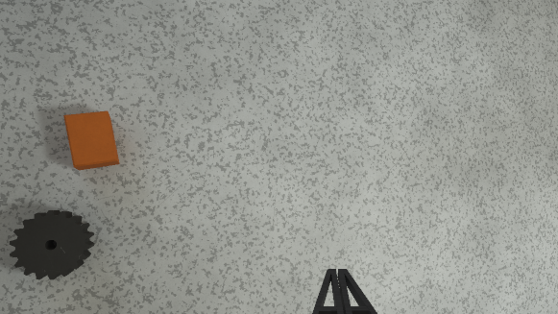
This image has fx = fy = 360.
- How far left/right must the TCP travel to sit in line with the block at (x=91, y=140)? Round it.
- 15 cm left
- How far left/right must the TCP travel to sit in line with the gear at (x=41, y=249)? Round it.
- 17 cm left
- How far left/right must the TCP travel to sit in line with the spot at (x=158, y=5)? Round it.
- 12 cm left
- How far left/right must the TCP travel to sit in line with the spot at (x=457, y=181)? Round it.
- 15 cm right
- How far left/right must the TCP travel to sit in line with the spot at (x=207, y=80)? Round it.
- 9 cm left
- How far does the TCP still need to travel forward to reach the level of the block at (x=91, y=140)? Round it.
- 10 cm
